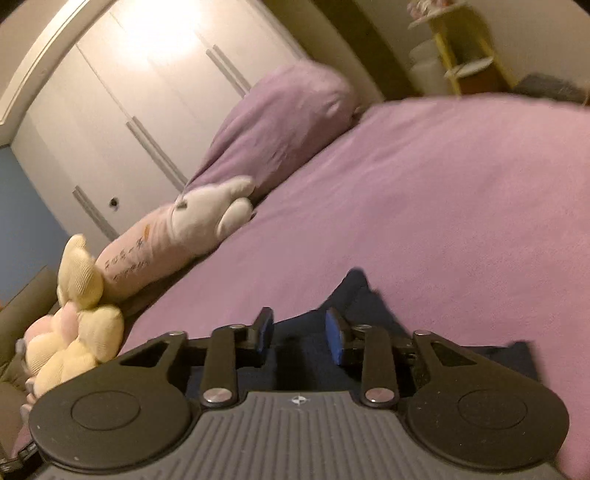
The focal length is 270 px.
- What is the depth value of pixel column 385, row 311?
A) 4 in
B) 6 in
C) 9 in
- B
- Quick one: pixel column 433, row 206 or pixel column 427, row 391, which is farther out from the camera?
A) pixel column 427, row 391
B) pixel column 433, row 206
- B
- Is pixel column 201, row 290 nearer the camera than pixel column 259, row 446 is?
A) Yes
B) No
- B
- Would you say pixel column 509, row 196 lies more than 10 in from where the camera is?
A) No
B) Yes
- A
- Say the depth of pixel column 278, row 174.
A) 12 in
B) 24 in
- B
